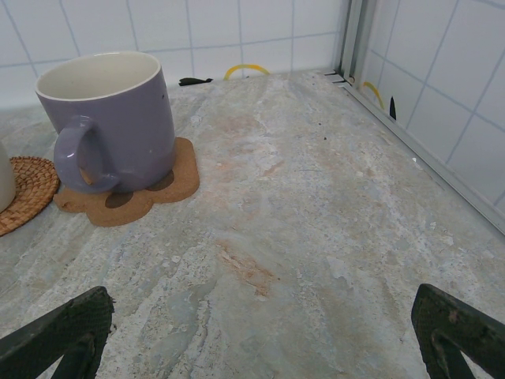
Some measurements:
Ignore everything else; how wide is the purple cup, in inches? Number only.
3.2
Can you tell how far the woven coaster at (x=37, y=181) is from the camera, in inches? Number only.
10.6
